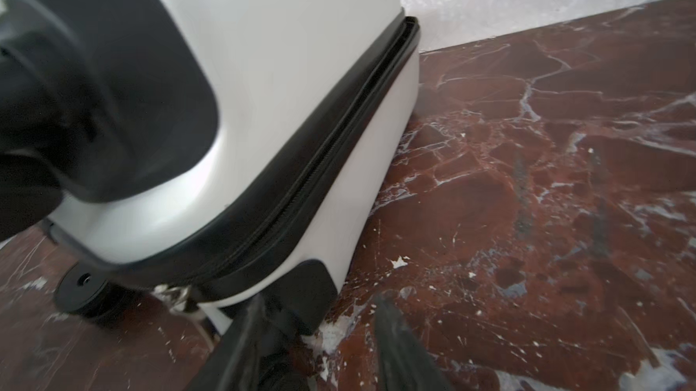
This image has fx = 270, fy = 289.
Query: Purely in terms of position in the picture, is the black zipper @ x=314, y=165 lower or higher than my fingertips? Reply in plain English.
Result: The black zipper @ x=314, y=165 is higher in the picture.
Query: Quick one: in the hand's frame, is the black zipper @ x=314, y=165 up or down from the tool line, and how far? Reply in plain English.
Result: A correction of 1.5 cm up.
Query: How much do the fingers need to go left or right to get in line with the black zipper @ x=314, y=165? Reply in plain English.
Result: About 0.2 cm to the right, I think.
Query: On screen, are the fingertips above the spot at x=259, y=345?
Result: Yes.
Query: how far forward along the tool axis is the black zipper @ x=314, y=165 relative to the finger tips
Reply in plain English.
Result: Still 7.4 cm.
